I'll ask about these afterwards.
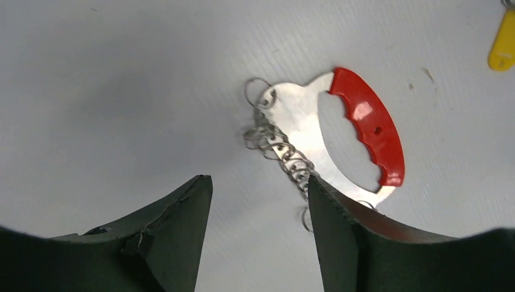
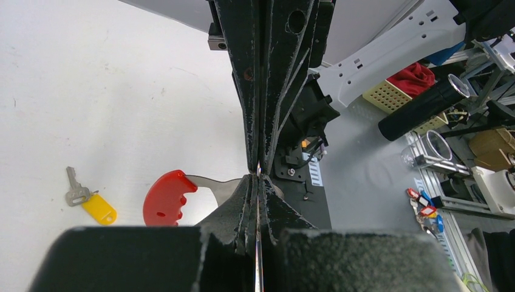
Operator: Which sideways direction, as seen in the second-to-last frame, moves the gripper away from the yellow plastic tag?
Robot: left
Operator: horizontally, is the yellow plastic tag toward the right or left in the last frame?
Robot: left
